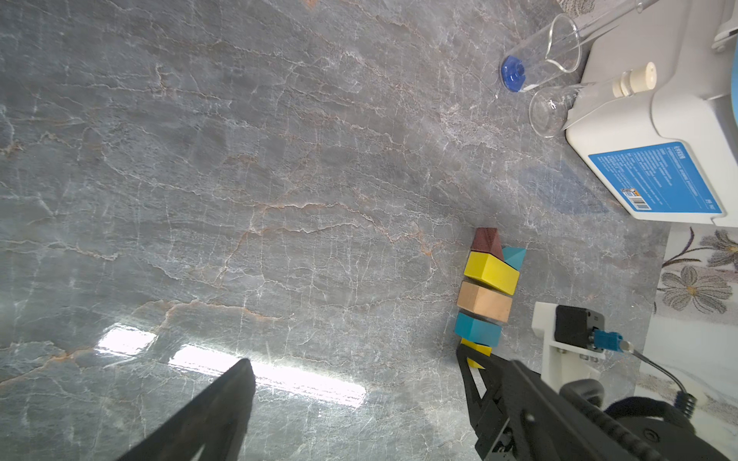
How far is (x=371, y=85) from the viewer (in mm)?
260

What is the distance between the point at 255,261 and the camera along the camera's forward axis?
0.715 ft

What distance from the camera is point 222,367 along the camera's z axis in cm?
21.0

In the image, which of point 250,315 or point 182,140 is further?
point 250,315

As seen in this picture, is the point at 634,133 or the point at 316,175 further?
the point at 634,133

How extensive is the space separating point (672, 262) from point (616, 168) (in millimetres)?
455

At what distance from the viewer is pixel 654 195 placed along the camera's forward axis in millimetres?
414

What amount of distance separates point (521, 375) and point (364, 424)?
0.243 metres

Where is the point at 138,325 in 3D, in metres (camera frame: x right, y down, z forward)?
(-0.171, 0.065, 0.186)

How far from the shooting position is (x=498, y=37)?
336mm

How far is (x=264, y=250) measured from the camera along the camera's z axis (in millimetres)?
221

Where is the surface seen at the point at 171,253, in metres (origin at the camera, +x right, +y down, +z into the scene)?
(-0.153, 0.017, 0.193)

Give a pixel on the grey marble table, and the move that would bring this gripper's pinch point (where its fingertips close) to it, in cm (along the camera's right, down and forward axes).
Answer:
(239, 200), offset (-11.2, -7.2, 11.6)

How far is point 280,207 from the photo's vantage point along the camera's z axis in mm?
225

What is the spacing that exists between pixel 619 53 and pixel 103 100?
596 millimetres

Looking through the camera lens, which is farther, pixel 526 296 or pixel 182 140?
pixel 526 296

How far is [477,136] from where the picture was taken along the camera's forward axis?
12.72 inches

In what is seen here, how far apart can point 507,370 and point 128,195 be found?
9.77 inches
